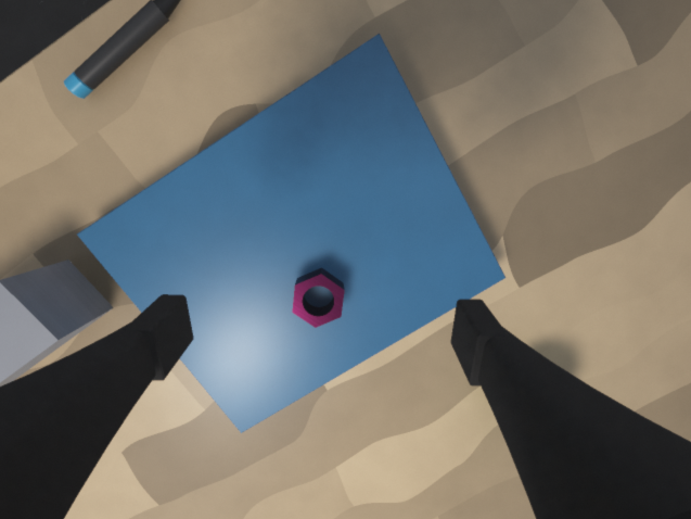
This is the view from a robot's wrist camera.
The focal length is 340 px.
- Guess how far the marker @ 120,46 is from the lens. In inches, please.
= 8
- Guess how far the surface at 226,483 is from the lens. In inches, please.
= 12
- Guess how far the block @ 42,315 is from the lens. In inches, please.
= 8
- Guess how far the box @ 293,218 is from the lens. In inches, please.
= 9
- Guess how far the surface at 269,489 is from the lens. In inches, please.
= 12
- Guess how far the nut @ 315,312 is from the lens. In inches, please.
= 9
